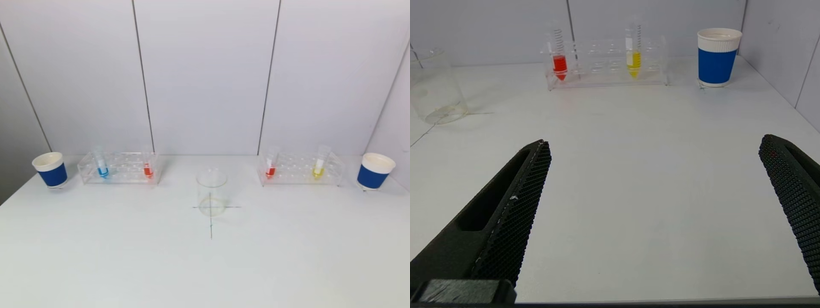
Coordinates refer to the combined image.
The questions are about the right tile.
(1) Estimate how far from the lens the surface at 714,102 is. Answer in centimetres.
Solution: That's 47.0 centimetres.
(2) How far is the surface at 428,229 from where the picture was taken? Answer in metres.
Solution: Maybe 0.294 metres.
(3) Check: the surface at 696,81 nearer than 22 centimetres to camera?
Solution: No.
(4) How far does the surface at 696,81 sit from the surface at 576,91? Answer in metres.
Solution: approx 0.239 metres
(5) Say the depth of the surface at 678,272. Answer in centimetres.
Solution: I'd estimate 22.8 centimetres.
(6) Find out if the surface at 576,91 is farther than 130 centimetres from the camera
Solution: No.
